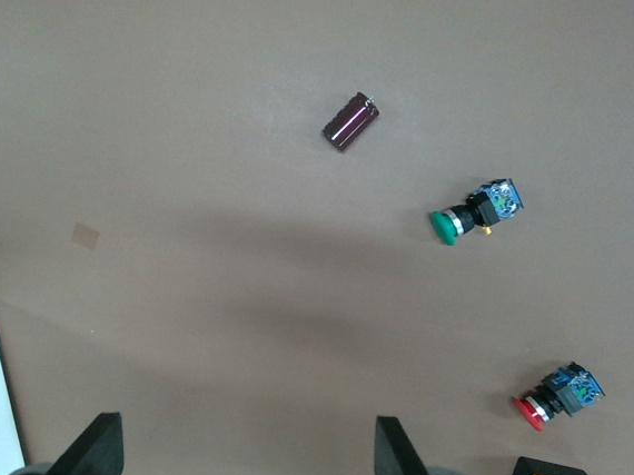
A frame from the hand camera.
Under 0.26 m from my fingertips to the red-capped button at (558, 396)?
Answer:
No
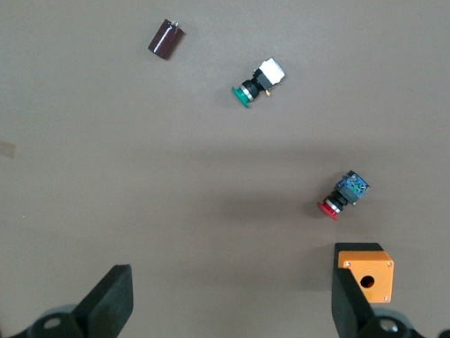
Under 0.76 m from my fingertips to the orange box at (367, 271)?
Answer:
Yes
